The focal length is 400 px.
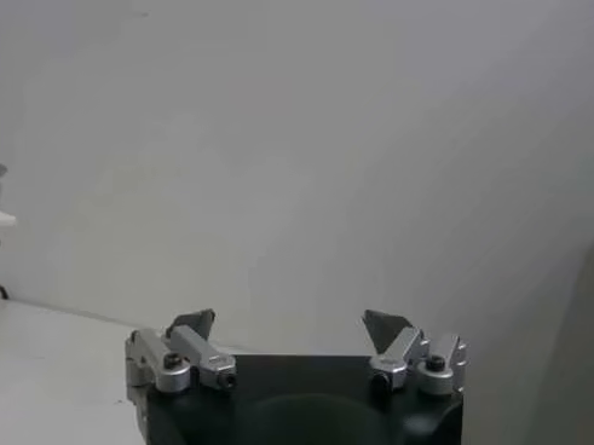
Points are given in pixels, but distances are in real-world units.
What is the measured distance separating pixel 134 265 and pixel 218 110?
261 mm

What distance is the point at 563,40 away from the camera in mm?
536

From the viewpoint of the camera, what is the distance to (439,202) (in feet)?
1.832

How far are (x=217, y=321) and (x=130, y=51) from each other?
41.9 cm

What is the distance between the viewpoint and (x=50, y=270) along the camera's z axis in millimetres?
580

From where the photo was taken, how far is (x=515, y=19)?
0.536 meters

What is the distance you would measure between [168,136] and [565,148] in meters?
0.547

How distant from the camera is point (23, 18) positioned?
570 millimetres

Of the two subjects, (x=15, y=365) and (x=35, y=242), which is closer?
(x=15, y=365)

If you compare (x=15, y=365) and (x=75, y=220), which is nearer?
(x=15, y=365)

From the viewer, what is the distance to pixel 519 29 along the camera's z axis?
53.7 centimetres

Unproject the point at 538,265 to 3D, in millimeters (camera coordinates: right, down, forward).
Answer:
(330, 59, 561)

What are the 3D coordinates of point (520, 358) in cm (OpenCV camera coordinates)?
(31.3, 19.1, 57.2)

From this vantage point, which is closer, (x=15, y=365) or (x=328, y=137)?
(x=15, y=365)

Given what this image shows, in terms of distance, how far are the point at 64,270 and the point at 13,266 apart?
8.2cm

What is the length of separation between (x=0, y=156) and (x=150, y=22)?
31.1 cm

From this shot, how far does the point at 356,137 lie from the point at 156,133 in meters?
0.290

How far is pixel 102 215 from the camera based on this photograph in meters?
0.577

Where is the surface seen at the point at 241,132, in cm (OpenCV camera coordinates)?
(-8.1, -12.9, 56.5)

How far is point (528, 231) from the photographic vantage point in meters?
0.558

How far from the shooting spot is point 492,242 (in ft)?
1.838
